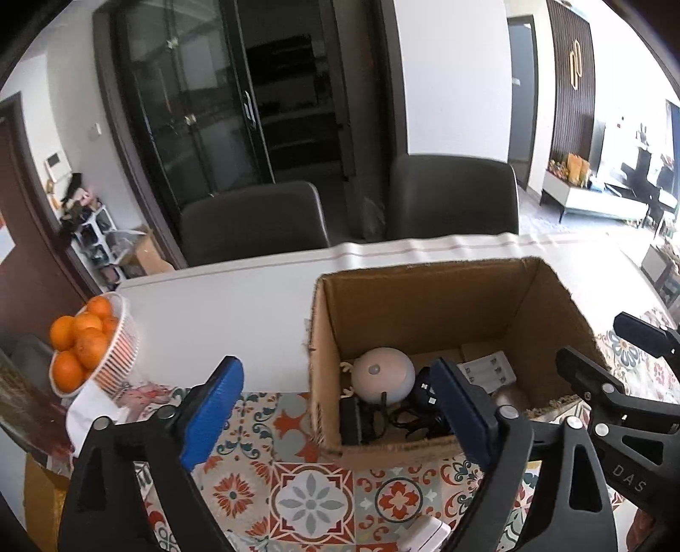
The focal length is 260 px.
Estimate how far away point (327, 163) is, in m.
2.892
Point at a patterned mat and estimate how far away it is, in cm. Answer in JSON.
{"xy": [306, 501], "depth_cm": 21.0}
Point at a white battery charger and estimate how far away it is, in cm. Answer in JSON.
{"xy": [487, 374], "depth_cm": 26.0}
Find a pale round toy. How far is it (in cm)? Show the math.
Pixel: (385, 376)
Endpoints: (350, 376), (415, 376)
Size in the image = 415 - 350 = 65 px
Actual size: about 7.1 cm
Depth = focal length * actual size / size in the image = 260 * 7.1 / 65 = 28.4 cm
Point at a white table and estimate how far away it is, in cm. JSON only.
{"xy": [221, 306], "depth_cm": 44.4}
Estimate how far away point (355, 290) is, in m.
0.239
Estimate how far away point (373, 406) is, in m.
0.262
